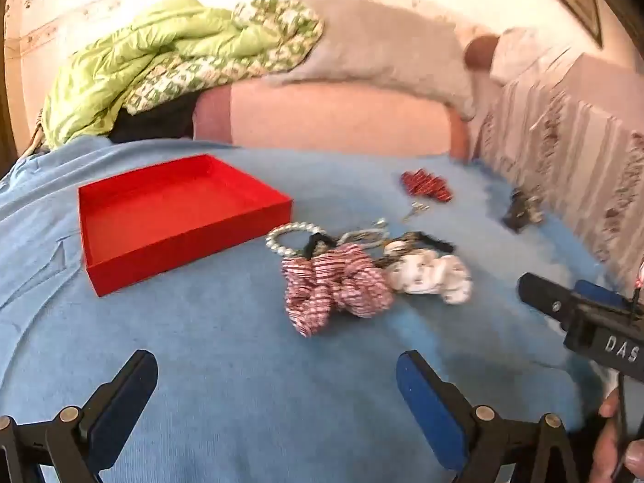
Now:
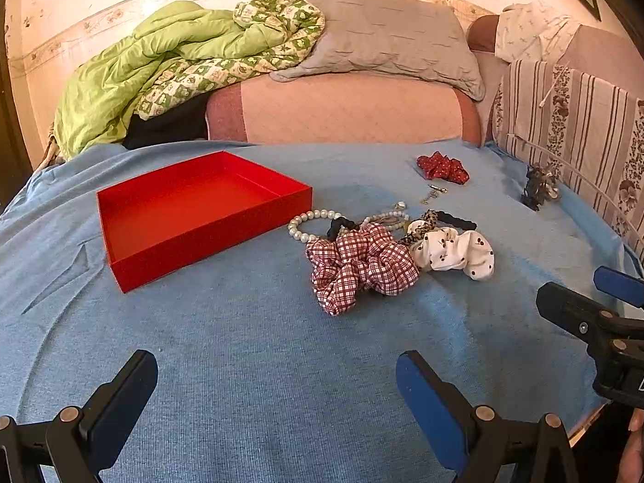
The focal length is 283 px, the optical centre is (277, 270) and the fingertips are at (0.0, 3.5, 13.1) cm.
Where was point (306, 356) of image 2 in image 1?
[277, 375]
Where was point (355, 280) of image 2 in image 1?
[328, 302]
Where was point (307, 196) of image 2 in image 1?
[287, 208]
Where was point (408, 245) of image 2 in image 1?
[384, 267]
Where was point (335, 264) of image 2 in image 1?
[310, 284]
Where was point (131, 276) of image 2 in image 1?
[108, 280]
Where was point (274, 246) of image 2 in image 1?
[251, 258]
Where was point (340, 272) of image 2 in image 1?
[314, 292]
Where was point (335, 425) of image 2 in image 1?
[303, 443]
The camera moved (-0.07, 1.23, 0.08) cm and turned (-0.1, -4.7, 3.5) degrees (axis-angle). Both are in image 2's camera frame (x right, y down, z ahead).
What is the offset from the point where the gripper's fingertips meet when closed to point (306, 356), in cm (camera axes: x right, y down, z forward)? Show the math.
Match in image 1: (277, 375)
Lens distortion: too large to triangulate
Depth by eye ≈ 18.3 cm
Right of the camera ≈ 2.0 cm
Down from the camera ≈ 5.8 cm
Offset = (right, down, depth) - fingertips = (2.0, 5.8, 18.3) - (0.0, 3.5, 13.1) = (2.0, 2.3, 5.2) cm
Would closing now pinch that exact spot? no
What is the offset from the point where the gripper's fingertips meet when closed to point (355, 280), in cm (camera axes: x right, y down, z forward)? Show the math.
Match in image 1: (328, 302)
Lens distortion: small
Without the rotation = (328, 302) rotated by (0.1, 4.7, -3.5) degrees = (354, 298)
Disparity in y = 298 - 280 = 18 px
Pixels from centre = 298 - 270 = 28 px
Depth = (focal length * move down - pixels from centre * move ahead) / disparity = (283 * 1.23 - 28 * 0.08) / 18 = (348.09 - 2.24) / 18 = 345.85 / 18 = 19.2 cm
Right of the camera = (x - centre x) * depth / focal length = (355 - 277) * 19.2 / 283 = 5.3 cm
Down from the camera = (y - centre y) * depth / focal length = (280 - 270) * 19.2 / 283 = 0.7 cm
Offset = (right, down, depth) - fingertips = (5.3, 0.7, 19.2) - (0.0, 3.5, 13.1) = (5.3, -2.8, 6.1) cm
Would closing now pinch that exact spot? no
